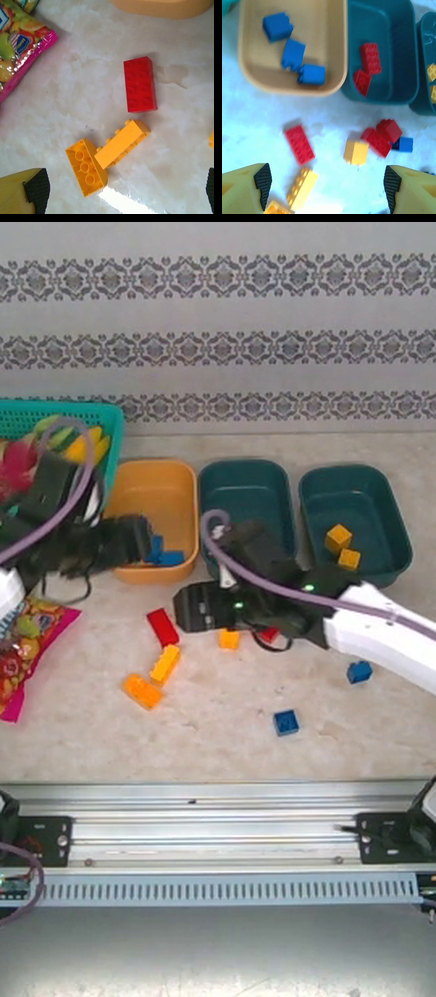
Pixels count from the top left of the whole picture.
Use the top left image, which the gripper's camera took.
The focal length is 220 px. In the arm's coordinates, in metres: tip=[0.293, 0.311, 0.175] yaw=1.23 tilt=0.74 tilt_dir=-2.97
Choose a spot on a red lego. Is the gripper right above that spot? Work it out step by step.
Red lego: pixel (140, 84)
Where the gripper would land: (186, 152)
Gap right in the picture ≈ -0.044 m
Gap up in the picture ≈ 0.078 m
Picture right, in the arm's axes = (cos(yaw), sin(yaw)) = (cos(1.23), sin(1.23)) = (0.334, 0.942)
Picture up, in the arm's axes = (-sin(yaw), cos(yaw)) = (-0.942, 0.334)
Move = gap right × picture right + gap up × picture up = -0.044 × (0.334, 0.942) + 0.078 × (-0.942, 0.334) = (-0.088, -0.015) m
Target = tip + move = (0.293, 0.311) + (-0.088, -0.015) = (0.205, 0.296) m
Distance to move = √((-0.088)² + (-0.015)²) = 0.089 m
Lined up (within 0.02 m)? 0.089 ≥ 0.02, so no
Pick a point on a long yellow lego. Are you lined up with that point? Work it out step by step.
Long yellow lego: pixel (122, 143)
Where the gripper would land: (186, 152)
Gap right in the picture ≈ -0.064 m
Gap up in the picture ≈ 0.009 m
Picture right, in the arm's axes = (cos(yaw), sin(yaw)) = (cos(1.23), sin(1.23)) = (0.334, 0.942)
Picture up, in the arm's axes = (-sin(yaw), cos(yaw)) = (-0.942, 0.334)
Move = gap right × picture right + gap up × picture up = -0.064 × (0.334, 0.942) + 0.009 × (-0.942, 0.334) = (-0.030, -0.057) m
Target = tip + move = (0.293, 0.311) + (-0.030, -0.057) = (0.263, 0.254) m
Distance to move = √((-0.030)² + (-0.057)²) = 0.064 m
Lined up (within 0.02 m)? 0.064 ≥ 0.02, so no
